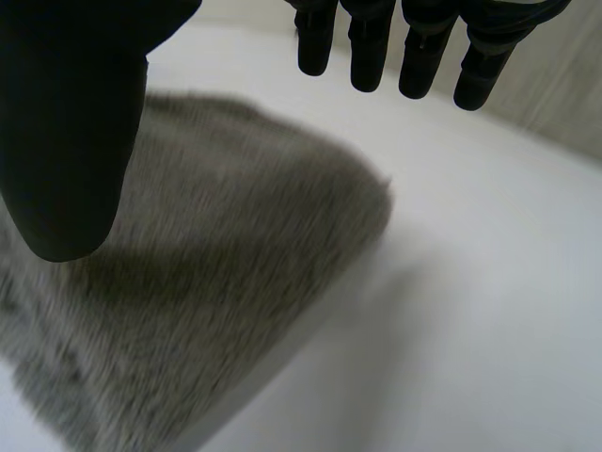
Is it the case that the spot at (442, 146) lies farther from the camera than the spot at (515, 404)?
[A] Yes
[B] No
Answer: [A] Yes
Is it the case that the spot at (555, 99) lies farther from the camera than the spot at (437, 313)?
[A] No
[B] Yes
Answer: [B] Yes
Is it the case that the spot at (514, 215) lies farther from the camera than the spot at (321, 417)?
[A] No
[B] Yes
Answer: [B] Yes
i need the depth for the spot at (579, 182)
[A] 49.8 cm
[B] 96.2 cm
Answer: [A] 49.8 cm
Tell me the distance between the spot at (555, 99) and the spot at (579, 182).
[A] 8.8 cm
[B] 14.6 cm
[C] 24.2 cm
[D] 5.3 cm
Answer: [B] 14.6 cm
